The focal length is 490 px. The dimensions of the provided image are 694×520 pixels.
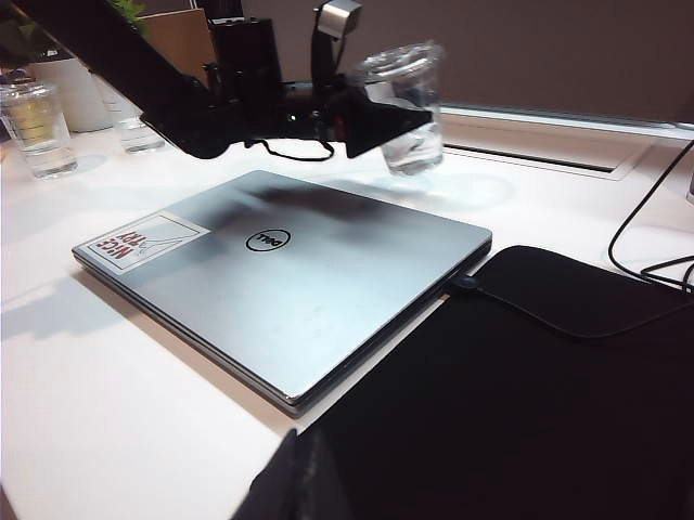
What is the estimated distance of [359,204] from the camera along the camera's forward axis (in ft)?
1.60

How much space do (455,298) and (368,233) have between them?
0.358 ft

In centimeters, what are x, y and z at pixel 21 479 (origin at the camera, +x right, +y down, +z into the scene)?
(-18.4, 12.3, 27.3)

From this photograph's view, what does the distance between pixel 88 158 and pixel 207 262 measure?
0.53 metres

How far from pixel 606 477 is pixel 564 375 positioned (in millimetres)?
66

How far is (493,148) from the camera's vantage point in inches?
25.17

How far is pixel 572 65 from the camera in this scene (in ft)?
2.00

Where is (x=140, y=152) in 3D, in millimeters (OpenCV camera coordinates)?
(-345, -172, 803)

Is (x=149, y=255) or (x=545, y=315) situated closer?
(x=545, y=315)

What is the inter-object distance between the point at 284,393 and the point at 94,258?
0.881 feet

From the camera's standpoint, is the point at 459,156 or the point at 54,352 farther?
the point at 459,156

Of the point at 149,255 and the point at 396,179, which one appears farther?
the point at 396,179

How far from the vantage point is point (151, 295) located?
386 mm

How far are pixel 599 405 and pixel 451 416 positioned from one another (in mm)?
78

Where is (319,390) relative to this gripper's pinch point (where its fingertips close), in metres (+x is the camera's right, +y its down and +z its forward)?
(-0.011, 0.041, 0.194)

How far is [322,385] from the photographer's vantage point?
29.0 cm

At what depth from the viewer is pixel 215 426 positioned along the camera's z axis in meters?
0.29

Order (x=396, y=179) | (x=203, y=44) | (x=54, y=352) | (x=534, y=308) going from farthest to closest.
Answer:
(x=203, y=44), (x=396, y=179), (x=54, y=352), (x=534, y=308)

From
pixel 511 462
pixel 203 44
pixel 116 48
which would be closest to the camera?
pixel 511 462

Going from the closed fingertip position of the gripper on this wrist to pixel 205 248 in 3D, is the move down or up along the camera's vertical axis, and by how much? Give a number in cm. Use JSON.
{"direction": "up", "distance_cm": 4.6}

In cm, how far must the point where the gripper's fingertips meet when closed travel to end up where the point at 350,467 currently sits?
16.4

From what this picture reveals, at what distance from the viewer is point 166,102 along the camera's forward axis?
449mm

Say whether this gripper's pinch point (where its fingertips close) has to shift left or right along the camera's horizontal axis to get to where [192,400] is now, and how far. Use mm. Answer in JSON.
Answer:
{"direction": "left", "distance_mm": 92}

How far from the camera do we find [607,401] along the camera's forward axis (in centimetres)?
26.6

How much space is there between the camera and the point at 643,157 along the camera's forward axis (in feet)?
1.83

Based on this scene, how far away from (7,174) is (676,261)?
90.3cm

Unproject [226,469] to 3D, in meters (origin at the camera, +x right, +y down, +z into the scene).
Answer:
(-0.068, 0.113, 0.264)
